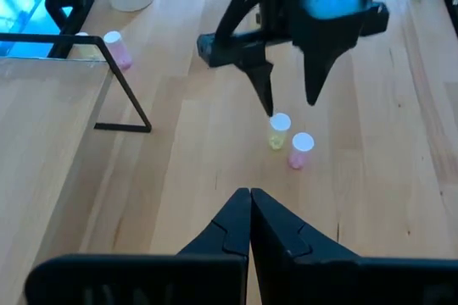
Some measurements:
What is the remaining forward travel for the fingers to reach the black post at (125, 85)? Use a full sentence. The approach-axis offset between the TCP and the black post at (125, 85) is 0.248 m.
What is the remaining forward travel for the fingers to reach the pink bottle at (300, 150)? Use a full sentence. The approach-axis offset between the TCP and the pink bottle at (300, 150) is 0.220 m.
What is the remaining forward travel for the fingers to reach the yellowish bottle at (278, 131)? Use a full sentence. The approach-axis offset between the TCP and the yellowish bottle at (278, 131) is 0.248 m.
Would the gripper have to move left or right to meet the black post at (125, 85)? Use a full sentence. The black post at (125, 85) is positioned to the gripper's left.
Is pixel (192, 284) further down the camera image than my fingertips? Yes.
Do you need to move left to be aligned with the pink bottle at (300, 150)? No.
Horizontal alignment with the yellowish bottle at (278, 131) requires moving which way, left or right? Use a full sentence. For alignment with the yellowish bottle at (278, 131), the direction of travel is right.
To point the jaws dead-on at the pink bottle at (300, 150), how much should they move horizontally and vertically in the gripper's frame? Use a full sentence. The in-plane displacement from the gripper axis to the pink bottle at (300, 150) amounts to 0.081 m right and 0.053 m down.
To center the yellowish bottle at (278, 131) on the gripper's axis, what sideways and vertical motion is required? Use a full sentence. Aligning the claw with the yellowish bottle at (278, 131) in the gripper's own frame takes 0.059 m right and 0.038 m down.
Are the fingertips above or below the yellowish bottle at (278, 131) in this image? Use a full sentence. In the image, the fingertips are below the yellowish bottle at (278, 131).
